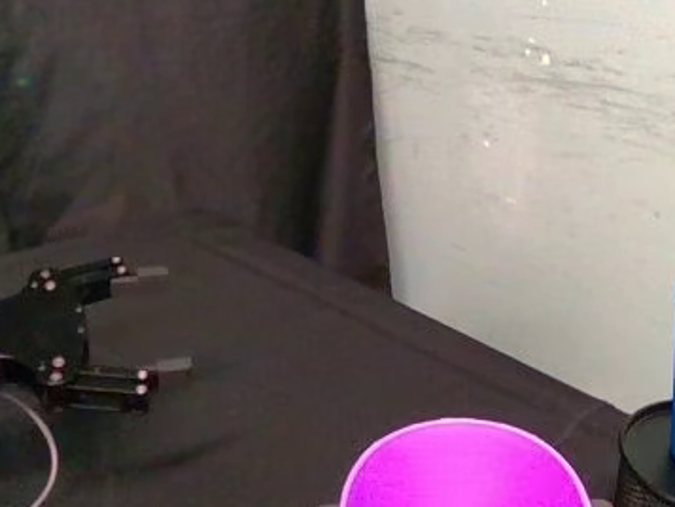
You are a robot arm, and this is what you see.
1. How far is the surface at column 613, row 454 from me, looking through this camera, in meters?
0.471 m
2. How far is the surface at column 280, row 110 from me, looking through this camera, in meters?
0.978 m
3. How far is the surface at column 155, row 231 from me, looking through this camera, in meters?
0.884 m
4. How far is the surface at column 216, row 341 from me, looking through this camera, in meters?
0.639 m
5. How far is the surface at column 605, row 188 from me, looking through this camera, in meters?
0.797 m
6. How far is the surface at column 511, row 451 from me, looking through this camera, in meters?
0.159 m
